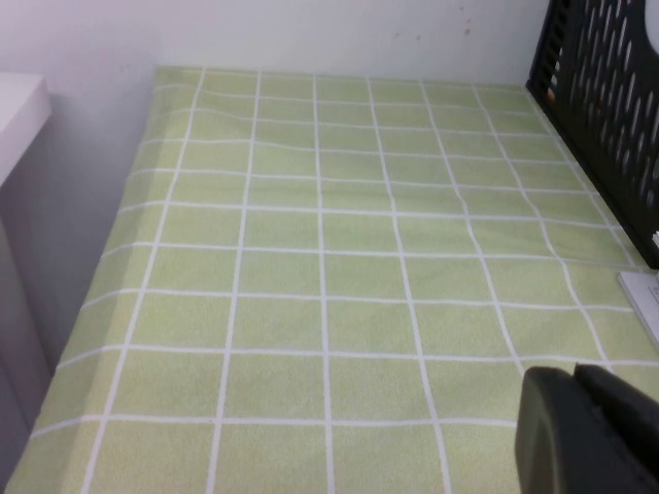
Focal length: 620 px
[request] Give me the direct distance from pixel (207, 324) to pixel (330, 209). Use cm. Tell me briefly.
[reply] The straight-line distance between pixel (207, 324) and pixel (330, 209) is 12.8 cm.
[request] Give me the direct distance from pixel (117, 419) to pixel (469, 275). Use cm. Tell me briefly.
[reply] The straight-line distance between pixel (117, 419) and pixel (469, 275) is 20.9 cm.
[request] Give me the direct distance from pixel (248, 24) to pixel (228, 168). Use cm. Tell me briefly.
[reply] The straight-line distance between pixel (248, 24) and pixel (228, 168) is 17.9 cm.
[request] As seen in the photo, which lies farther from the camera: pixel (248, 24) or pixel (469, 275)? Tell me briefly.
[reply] Between pixel (248, 24) and pixel (469, 275), the more distant from the lens is pixel (248, 24).
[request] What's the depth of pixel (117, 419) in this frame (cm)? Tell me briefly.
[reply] Pixel (117, 419) lies at roughly 27.6 cm from the camera.
